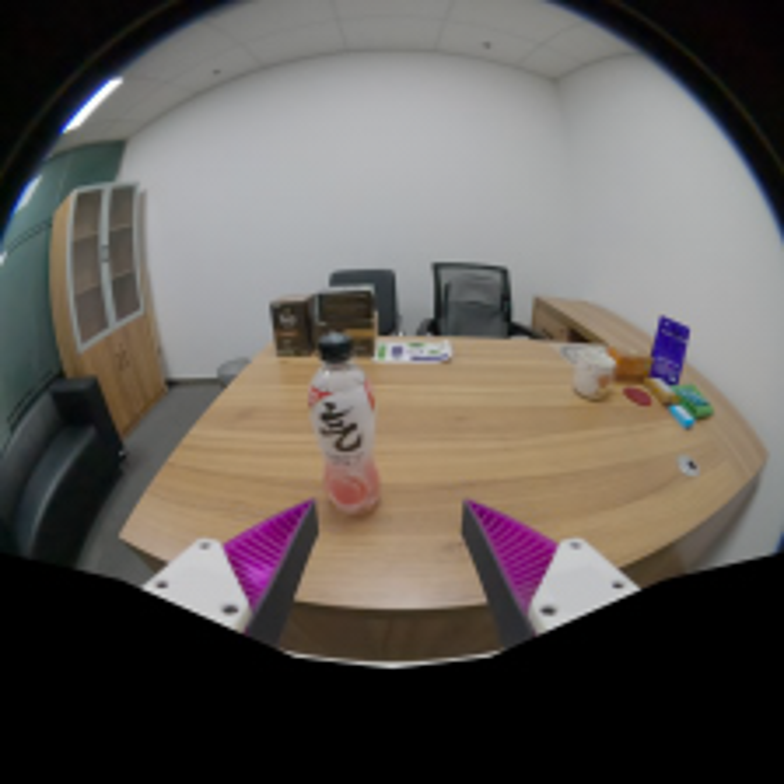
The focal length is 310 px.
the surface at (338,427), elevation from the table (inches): 5
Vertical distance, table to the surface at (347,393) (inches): 7
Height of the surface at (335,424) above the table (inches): 5
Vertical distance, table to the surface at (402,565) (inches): 0
